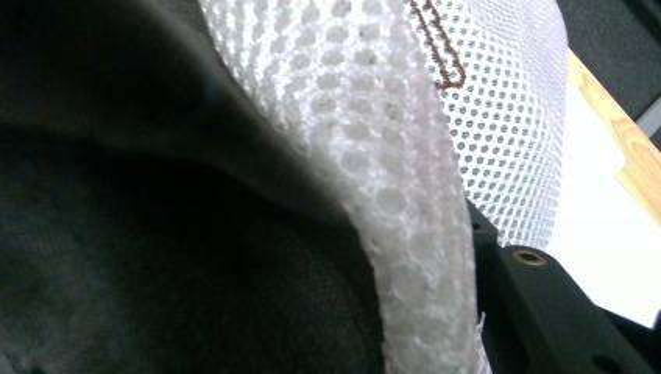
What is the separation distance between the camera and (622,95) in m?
1.214

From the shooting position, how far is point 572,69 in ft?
0.982

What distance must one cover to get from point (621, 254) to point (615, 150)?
0.298 feet

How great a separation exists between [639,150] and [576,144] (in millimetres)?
78

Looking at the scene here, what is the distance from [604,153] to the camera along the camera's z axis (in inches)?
11.41

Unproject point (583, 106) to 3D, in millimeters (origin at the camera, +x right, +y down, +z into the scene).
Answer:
(221, -69, 292)

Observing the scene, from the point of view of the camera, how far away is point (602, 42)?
124.1 cm

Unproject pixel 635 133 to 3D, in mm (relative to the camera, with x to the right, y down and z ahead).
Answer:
(281, -49, 310)

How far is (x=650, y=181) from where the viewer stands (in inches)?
11.71

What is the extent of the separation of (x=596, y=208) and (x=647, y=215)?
0.054m

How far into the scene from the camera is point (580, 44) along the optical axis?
121.3cm

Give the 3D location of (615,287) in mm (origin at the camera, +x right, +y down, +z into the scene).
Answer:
(222, 79, 262)

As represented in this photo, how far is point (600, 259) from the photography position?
0.873 feet

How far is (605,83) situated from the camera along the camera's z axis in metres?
1.205

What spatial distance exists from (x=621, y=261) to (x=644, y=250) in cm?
2.8

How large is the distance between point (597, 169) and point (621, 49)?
54.75 inches

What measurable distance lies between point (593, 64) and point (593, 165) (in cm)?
124.7

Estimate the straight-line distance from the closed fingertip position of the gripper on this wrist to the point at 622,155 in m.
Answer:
0.311

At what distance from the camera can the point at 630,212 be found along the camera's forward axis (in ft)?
0.932
